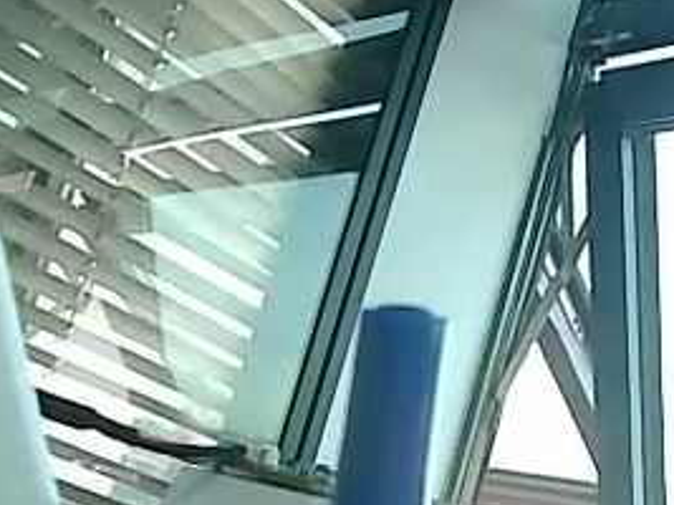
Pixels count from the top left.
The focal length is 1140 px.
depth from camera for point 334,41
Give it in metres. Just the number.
0.820
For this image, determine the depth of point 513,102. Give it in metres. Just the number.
0.831
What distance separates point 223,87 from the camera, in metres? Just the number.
0.776
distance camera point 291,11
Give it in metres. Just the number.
0.802
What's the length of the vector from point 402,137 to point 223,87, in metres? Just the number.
0.124
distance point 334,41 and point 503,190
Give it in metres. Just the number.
0.157
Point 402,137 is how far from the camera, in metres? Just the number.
0.794
